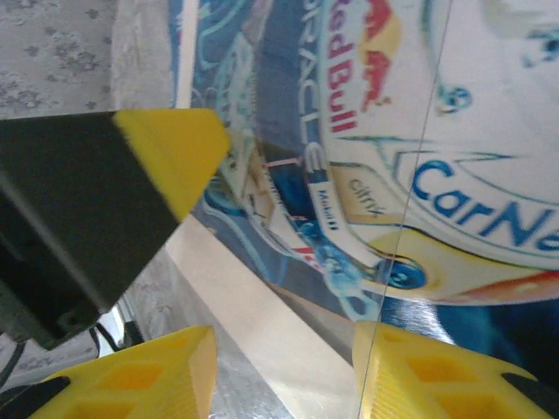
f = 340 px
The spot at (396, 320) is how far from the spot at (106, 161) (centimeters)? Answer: ~10.0 cm
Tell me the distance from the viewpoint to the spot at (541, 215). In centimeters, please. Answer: Roughly 7.7 cm from the viewpoint.
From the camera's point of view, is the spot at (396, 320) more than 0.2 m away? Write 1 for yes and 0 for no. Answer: 0
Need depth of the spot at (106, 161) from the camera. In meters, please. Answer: Around 0.093 m.
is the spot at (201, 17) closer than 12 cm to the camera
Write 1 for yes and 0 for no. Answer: 0
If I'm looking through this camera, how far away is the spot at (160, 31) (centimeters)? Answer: Around 26.7 cm.
